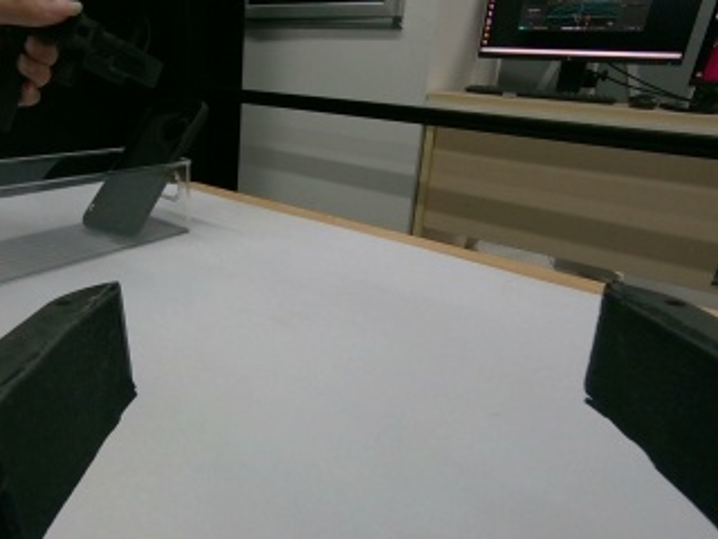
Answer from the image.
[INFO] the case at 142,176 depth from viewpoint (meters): 0.423
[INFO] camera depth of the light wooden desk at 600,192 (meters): 1.376
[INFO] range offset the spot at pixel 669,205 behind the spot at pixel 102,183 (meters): 0.917
